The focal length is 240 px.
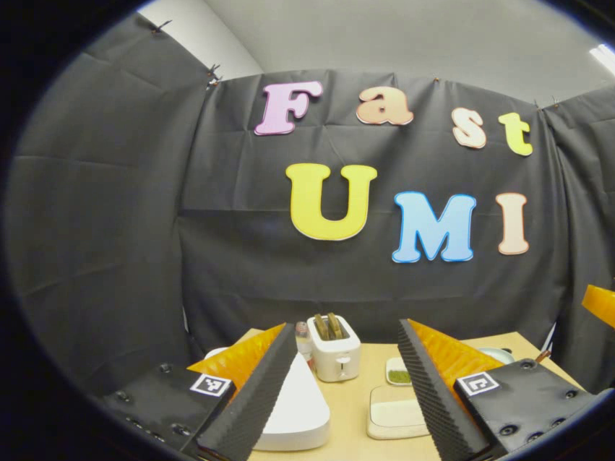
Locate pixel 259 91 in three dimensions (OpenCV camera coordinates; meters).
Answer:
(-0.301, -0.850, 1.032)

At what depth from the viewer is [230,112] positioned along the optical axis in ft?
3.42

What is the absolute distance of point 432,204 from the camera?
33.03 inches

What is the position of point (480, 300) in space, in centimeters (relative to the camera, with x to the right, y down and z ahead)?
(77.0, 38.1, 78.5)

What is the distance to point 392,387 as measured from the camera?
0.52 metres

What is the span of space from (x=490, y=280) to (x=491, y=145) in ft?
2.42

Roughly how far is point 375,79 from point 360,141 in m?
0.44

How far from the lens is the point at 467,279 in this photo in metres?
0.80

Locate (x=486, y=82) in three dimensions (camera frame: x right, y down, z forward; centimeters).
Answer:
(147.8, -151.4, 113.6)

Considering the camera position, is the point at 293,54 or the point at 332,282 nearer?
the point at 332,282

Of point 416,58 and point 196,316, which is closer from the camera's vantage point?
point 196,316

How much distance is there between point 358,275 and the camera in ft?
3.01

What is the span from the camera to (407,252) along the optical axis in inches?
34.31

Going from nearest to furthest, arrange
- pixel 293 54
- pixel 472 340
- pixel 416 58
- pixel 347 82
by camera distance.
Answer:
pixel 472 340 < pixel 347 82 < pixel 416 58 < pixel 293 54

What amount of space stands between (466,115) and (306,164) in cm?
82.7

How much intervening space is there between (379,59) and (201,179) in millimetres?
2032

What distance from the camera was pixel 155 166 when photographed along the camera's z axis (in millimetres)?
845

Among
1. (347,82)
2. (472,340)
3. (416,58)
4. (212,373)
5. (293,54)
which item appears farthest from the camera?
(293,54)

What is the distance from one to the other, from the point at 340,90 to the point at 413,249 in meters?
0.93

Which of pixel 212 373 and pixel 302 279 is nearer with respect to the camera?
pixel 212 373

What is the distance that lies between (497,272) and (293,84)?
4.885 feet

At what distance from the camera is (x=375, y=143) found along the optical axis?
889mm

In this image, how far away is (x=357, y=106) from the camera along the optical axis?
36.15 inches
